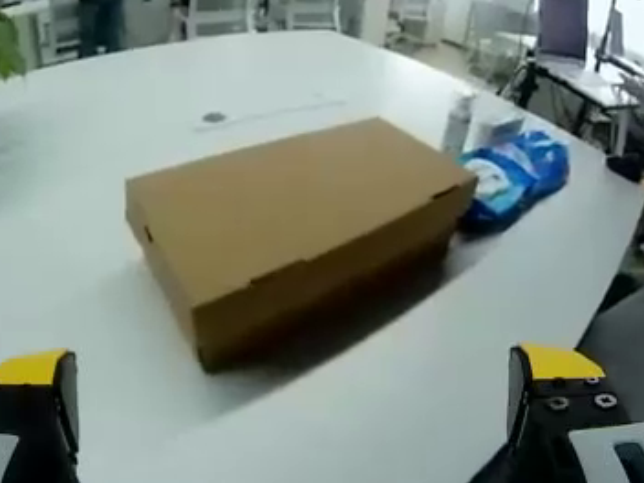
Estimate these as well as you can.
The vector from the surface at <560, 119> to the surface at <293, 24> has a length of 87.5 inches.
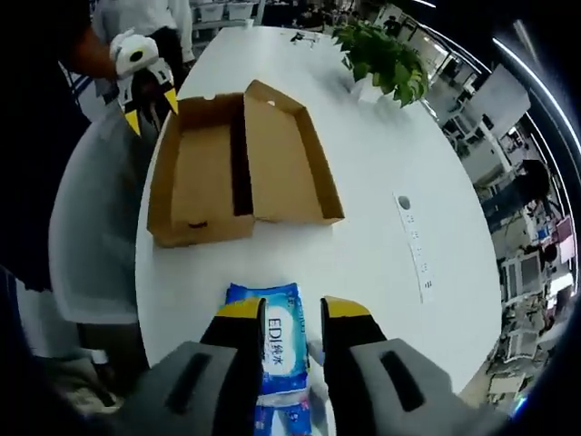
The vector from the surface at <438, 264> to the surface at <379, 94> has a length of 24.2 inches.
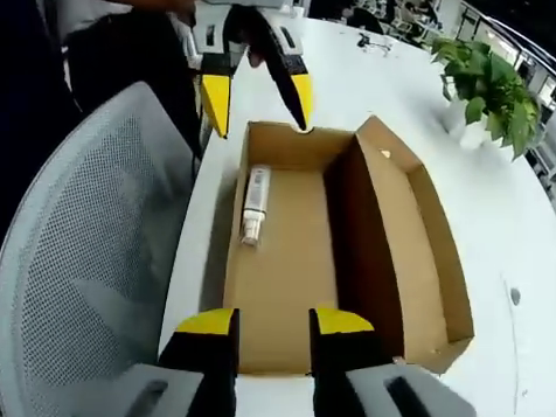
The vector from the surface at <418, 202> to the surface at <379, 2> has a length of 250.9 inches.
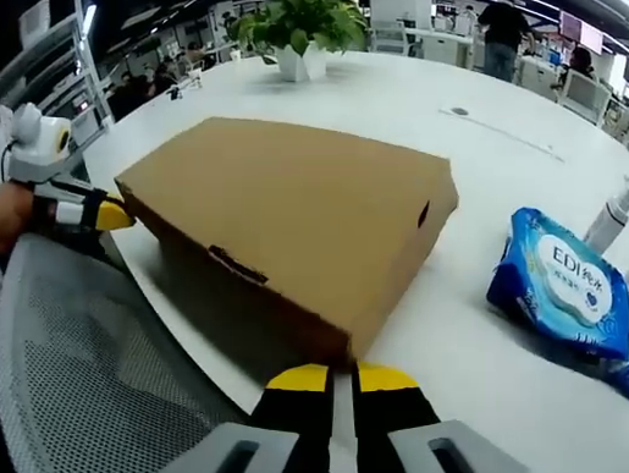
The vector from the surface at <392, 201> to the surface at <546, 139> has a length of 21.1 inches.
